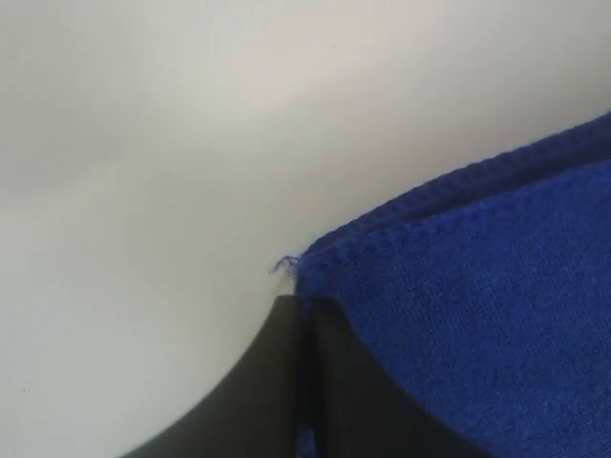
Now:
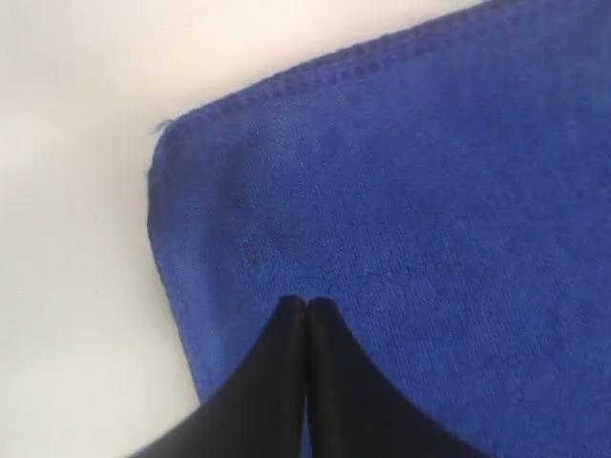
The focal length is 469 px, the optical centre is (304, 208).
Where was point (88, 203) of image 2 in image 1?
[210, 326]
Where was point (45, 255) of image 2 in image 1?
[170, 381]
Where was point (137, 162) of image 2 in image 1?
[258, 280]
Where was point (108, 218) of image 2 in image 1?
[233, 339]
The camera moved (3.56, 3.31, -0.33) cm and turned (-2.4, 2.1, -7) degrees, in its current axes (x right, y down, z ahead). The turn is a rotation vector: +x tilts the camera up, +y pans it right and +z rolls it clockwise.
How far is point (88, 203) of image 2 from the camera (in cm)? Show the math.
Match in image 1: (210, 326)
Lens distortion: small
With the camera's turn undone = (210, 326) rotated by (2.4, -2.1, 7) degrees = (180, 293)
Disparity in x = 180 - 88 = 92 px
Pixels from centre = 180 - 304 = -124 px
Depth = (focal length * move right - pixels from centre * move ahead) / disparity = (469 * 3.56 - (-124) * (-0.33)) / 92 = (1669.64 - 40.92) / 92 = 1628.72 / 92 = 17.7 cm
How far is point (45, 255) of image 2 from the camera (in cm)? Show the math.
Match in image 1: (170, 381)
Lens distortion: small
With the camera's turn undone = (170, 381) rotated by (2.4, -2.1, 7) degrees = (134, 342)
Disparity in x = 134 - 45 = 89 px
Pixels from centre = 134 - 304 = -170 px
Depth = (focal length * move right - pixels from centre * move ahead) / disparity = (469 * 3.56 - (-170) * (-0.33)) / 89 = (1669.64 - 56.1) / 89 = 1613.54 / 89 = 18.1 cm
